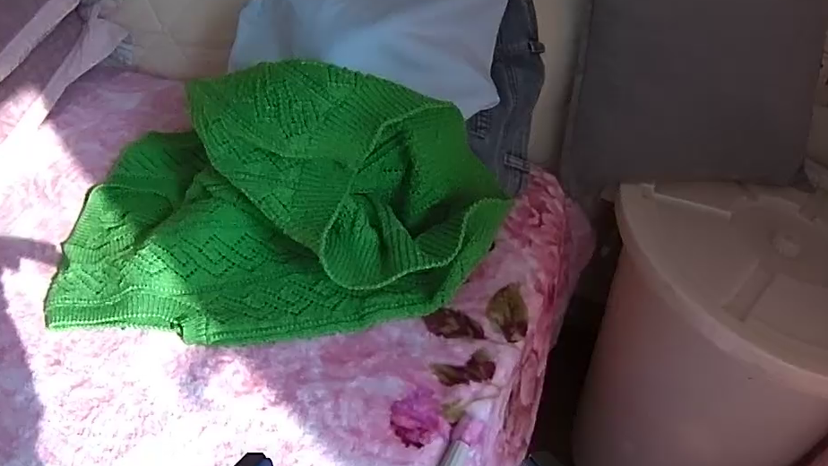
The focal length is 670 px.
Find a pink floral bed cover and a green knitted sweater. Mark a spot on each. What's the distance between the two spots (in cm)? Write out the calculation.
Pink floral bed cover: pixel (393, 435), depth ≈ 64.4 cm
Green knitted sweater: pixel (319, 201), depth ≈ 69.1 cm
Gap in the image plane ≈ 24.8 cm
Depth gap = 69.1 - 64.4 = 4.7 cm
Distance = √(gap in the image plane² + depth gap²) = √(24.8² + 4.7²) = 25.2 cm
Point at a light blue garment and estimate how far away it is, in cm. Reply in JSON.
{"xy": [409, 11], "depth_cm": 70.4}
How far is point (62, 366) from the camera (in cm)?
66.1
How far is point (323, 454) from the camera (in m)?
0.623
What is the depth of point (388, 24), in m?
0.693
